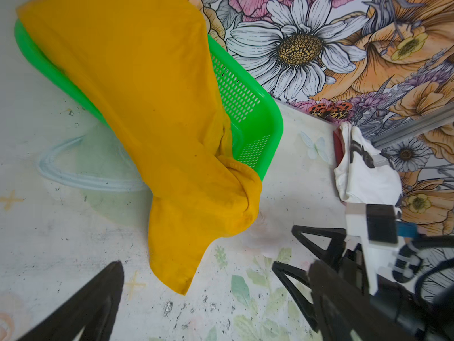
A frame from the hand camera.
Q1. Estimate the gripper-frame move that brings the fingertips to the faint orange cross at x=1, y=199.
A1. Left: 26.6 cm, down: 5.6 cm, forward: 13.6 cm.

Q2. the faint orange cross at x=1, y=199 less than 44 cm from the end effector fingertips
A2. Yes.

